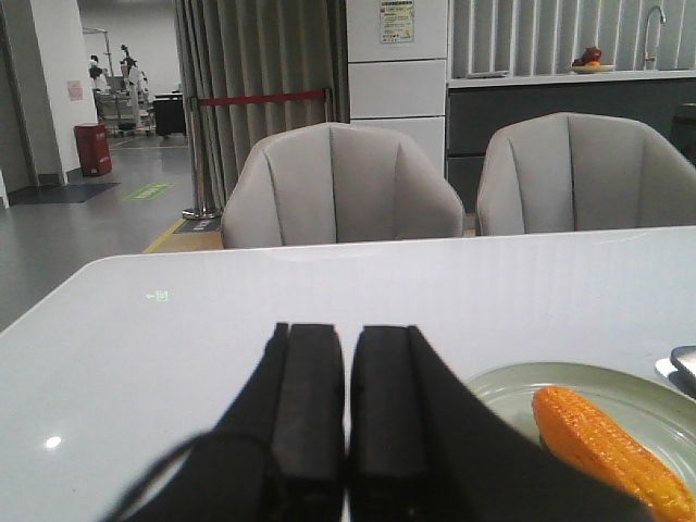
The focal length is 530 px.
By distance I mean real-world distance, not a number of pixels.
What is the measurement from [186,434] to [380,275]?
1.228ft

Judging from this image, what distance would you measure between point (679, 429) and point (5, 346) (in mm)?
642

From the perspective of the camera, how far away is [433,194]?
1.096 meters

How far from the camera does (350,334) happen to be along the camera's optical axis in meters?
0.583

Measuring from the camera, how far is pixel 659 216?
1123 mm

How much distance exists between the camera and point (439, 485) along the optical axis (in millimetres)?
69

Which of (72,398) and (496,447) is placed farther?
(72,398)

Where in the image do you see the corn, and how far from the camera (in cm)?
(610, 447), 32.8 cm

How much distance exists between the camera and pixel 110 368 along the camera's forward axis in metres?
0.538

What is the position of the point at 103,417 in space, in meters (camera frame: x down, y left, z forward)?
(0.155, 0.210, 0.461)

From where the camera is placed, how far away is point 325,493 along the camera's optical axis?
0.235ft

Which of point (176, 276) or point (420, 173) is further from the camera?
point (420, 173)

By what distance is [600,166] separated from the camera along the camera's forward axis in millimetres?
1181

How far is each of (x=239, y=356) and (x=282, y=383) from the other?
48.0 cm

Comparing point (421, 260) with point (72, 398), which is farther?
point (421, 260)

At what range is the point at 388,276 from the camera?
2.429 feet

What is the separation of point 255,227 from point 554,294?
604 mm

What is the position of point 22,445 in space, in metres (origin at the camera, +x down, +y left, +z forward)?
(0.167, 0.261, 0.429)

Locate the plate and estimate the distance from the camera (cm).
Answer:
(511,385), 44.3 cm
